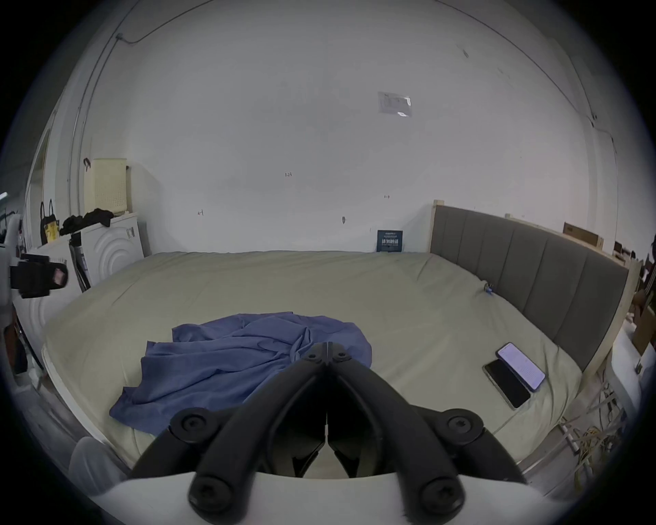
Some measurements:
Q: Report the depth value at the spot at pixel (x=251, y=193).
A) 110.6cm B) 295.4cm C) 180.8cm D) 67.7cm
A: A
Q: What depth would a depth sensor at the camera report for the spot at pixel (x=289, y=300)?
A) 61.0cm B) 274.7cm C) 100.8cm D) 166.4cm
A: A
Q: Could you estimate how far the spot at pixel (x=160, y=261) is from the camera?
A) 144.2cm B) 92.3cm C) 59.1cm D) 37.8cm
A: B
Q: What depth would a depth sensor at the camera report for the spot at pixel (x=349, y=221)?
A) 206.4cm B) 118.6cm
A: B
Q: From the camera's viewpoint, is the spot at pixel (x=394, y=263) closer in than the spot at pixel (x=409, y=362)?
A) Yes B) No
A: B
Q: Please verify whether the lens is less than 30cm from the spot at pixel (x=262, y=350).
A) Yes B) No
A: B
